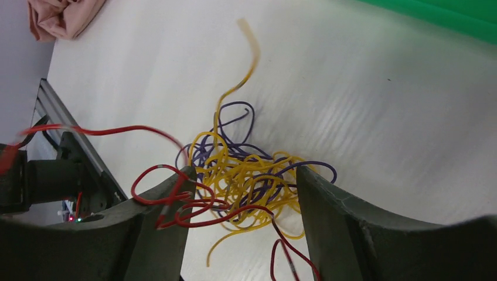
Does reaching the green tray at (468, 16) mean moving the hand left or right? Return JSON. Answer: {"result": "right"}
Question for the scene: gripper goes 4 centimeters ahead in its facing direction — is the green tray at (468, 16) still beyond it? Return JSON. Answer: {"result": false}
